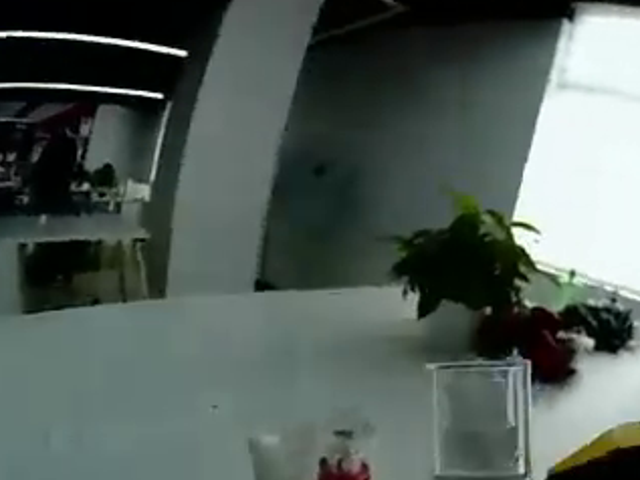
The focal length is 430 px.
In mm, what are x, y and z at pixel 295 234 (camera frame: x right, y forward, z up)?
(-208, 3658, 47)

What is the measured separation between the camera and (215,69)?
2.58 metres

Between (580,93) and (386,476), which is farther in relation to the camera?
(580,93)

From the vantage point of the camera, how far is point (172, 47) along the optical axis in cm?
437.7

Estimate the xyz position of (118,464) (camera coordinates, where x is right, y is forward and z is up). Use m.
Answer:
(-0.275, 0.439, -0.244)

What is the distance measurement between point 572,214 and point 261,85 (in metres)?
2.15

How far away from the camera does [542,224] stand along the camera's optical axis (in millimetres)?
2196

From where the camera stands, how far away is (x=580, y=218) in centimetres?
202.0

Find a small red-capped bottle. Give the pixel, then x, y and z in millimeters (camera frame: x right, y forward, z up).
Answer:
(348, 462), at (14, 286, -162)

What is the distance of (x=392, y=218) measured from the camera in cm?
295.5

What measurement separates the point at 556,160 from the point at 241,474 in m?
2.33

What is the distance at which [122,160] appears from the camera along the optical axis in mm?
5325

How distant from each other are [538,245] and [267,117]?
6.461 feet

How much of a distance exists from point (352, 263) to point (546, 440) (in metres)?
2.65

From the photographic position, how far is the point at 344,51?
350.4 centimetres

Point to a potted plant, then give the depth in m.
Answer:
(465, 263), 0.941 m

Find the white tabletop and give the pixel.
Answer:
(45, 428)

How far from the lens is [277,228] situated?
382.6 centimetres

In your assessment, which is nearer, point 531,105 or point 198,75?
point 531,105

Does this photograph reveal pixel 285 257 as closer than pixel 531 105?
No
